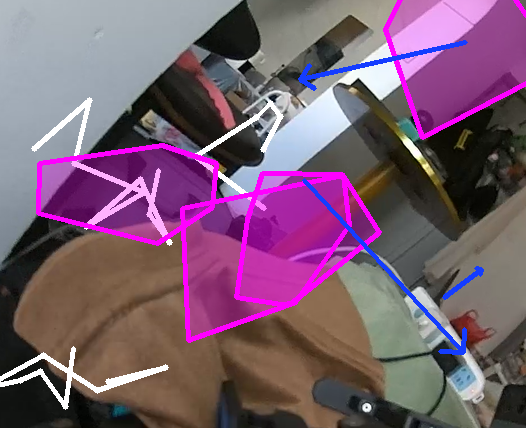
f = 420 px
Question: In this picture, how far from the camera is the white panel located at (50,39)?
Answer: It's about 0.32 m away.

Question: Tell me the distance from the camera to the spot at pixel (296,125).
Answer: Maybe 1.90 m.

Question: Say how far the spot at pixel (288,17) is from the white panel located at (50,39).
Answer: My estimate is 2.76 m.

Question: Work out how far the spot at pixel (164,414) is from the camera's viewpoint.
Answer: Roughly 0.09 m.

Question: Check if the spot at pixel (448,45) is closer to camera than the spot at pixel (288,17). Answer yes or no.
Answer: Yes

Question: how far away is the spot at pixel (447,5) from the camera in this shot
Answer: It's 1.77 m away.

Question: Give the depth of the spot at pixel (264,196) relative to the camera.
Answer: Depth: 1.89 m.

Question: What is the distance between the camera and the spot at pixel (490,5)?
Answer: That's 1.67 m.

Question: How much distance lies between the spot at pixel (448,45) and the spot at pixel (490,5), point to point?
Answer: About 0.38 m apart.

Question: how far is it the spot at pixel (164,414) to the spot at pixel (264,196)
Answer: The distance is about 1.81 m.

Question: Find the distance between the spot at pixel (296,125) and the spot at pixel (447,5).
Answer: approx 1.07 m

